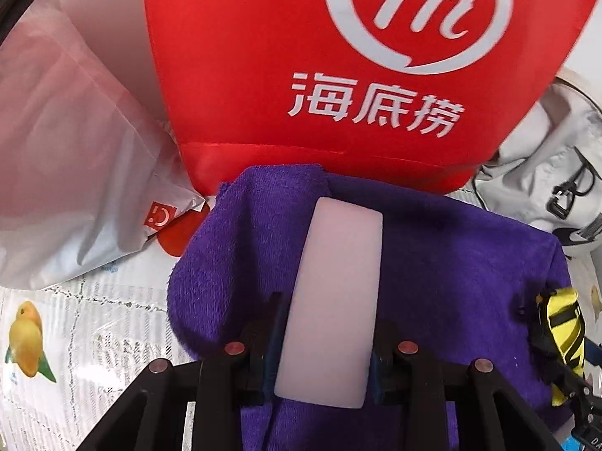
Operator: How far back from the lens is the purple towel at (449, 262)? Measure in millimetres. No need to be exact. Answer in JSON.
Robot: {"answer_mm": 188}
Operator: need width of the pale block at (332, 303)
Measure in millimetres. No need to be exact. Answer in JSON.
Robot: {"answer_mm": 32}
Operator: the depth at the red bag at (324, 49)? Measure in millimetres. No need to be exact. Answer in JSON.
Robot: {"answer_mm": 87}
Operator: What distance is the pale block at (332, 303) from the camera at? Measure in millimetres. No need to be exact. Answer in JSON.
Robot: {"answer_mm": 90}
